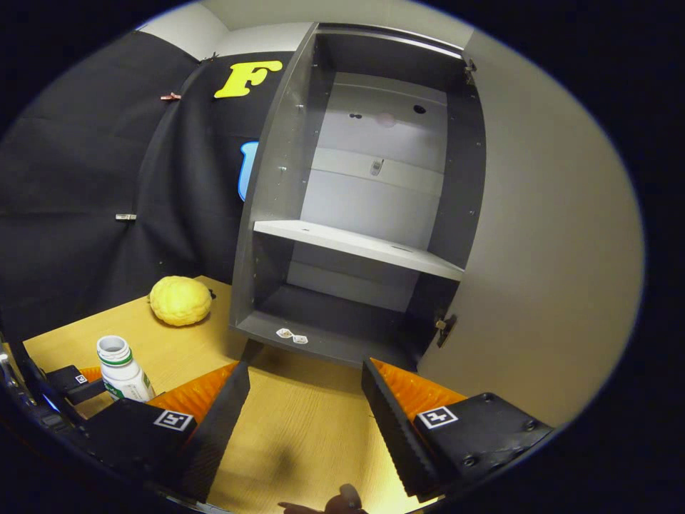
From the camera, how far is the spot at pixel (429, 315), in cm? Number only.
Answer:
40.3
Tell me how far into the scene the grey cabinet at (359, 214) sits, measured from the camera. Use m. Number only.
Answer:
0.577
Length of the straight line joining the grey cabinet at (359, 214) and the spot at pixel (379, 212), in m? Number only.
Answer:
0.050
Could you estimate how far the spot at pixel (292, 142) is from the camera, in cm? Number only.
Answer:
38.1
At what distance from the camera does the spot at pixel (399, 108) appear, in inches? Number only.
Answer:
21.1
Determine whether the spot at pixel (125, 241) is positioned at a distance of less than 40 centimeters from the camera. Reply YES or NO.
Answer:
NO
